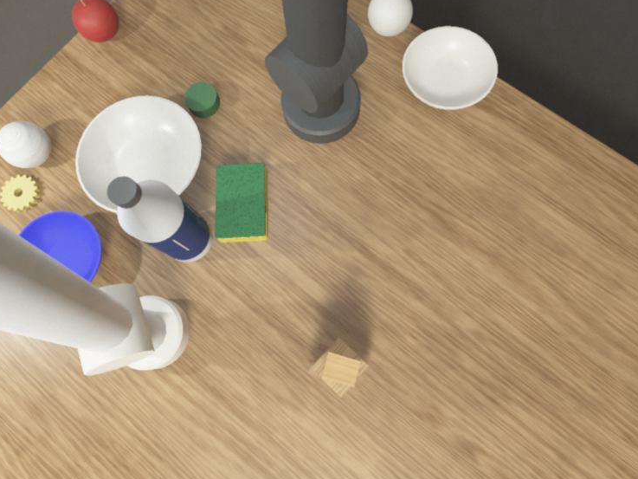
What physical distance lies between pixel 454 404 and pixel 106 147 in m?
0.60

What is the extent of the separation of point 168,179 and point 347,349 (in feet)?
1.19

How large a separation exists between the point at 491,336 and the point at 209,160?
46.1cm

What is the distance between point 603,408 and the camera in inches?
22.32

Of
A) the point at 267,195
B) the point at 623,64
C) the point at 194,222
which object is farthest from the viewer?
the point at 623,64

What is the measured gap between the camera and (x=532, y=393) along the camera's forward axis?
57.6 cm

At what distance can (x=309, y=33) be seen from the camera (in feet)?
1.53

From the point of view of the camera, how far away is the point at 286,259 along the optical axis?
0.63 meters

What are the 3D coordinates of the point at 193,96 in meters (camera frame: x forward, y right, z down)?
(0.679, -0.186, -0.212)

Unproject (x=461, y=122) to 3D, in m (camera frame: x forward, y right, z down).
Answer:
(0.667, 0.208, -0.170)

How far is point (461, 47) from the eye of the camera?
26.70 inches

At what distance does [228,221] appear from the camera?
2.037 ft

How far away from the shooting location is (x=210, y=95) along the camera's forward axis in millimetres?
677

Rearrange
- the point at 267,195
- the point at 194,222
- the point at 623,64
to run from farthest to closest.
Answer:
the point at 623,64 > the point at 267,195 > the point at 194,222

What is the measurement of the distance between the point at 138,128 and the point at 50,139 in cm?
14.0

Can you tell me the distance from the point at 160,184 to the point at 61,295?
0.745ft

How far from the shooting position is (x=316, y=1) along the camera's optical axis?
419 millimetres

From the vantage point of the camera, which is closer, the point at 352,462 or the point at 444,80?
the point at 352,462

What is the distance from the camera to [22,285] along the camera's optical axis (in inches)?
10.04

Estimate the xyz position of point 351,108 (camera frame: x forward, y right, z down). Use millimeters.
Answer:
(644, 46, -184)

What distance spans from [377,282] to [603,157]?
365 millimetres
